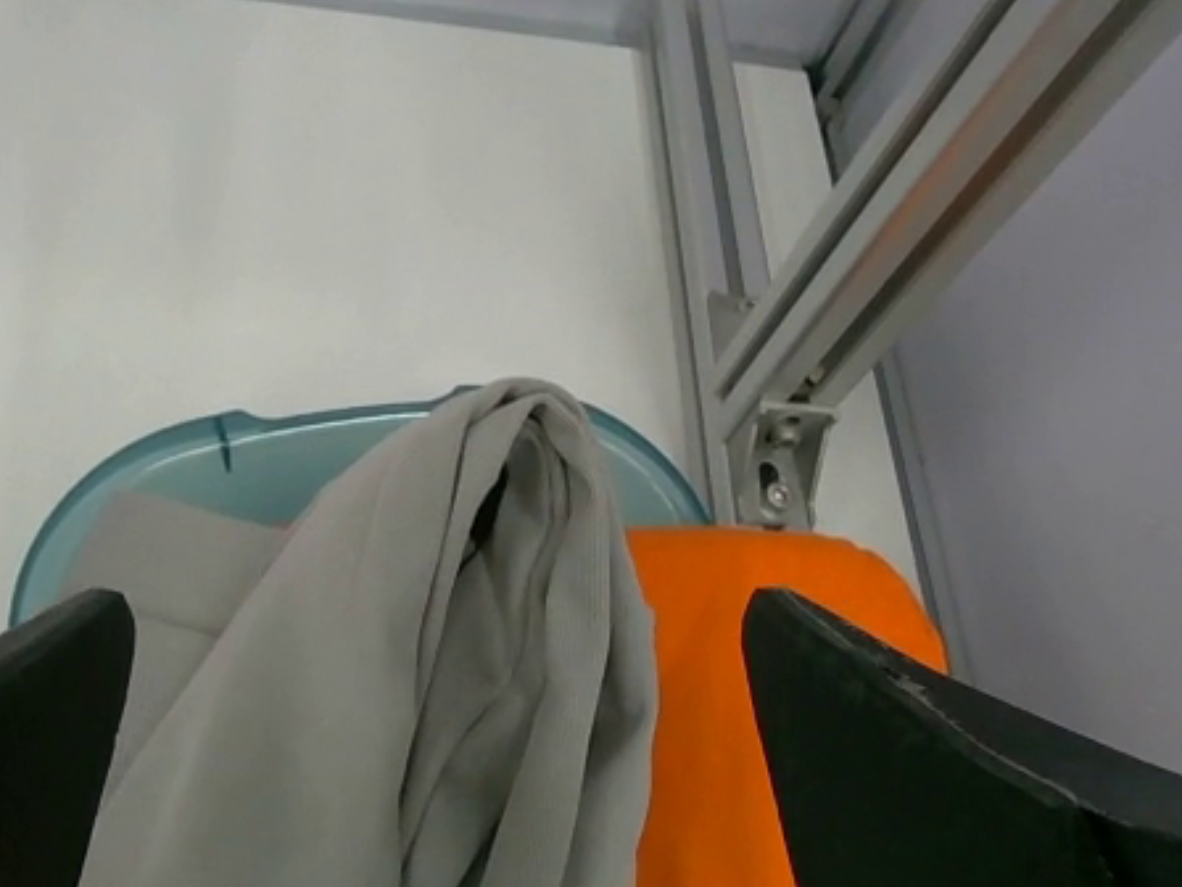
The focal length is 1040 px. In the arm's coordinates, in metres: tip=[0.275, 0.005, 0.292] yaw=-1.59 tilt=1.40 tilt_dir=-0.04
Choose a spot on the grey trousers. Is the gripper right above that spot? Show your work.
Grey trousers: at (365, 854)
Spot straight below the gripper: (381, 759)
Gap right in the image ≈ -0.002 m
Gap up in the image ≈ -0.018 m
Image right, in the arm's axes = (cos(yaw), sin(yaw)) = (cos(-1.59), sin(-1.59)) = (-0.019, -1.000)
Image up, in the arm's axes = (-sin(yaw), cos(yaw)) = (1.000, -0.019)
Move = gap right · image right + gap up · image up = -0.002 · (-0.019, -1.000) + (-0.018) · (1.000, -0.019) = (-0.018, 0.002) m
New position = tip + move = (0.275, 0.005) + (-0.018, 0.002) = (0.257, 0.007) m
Length of the move = √((-0.018)² + 0.002²) = 0.018 m
Lined up (within 0.02 m)? 0.018 < 0.02, so yes
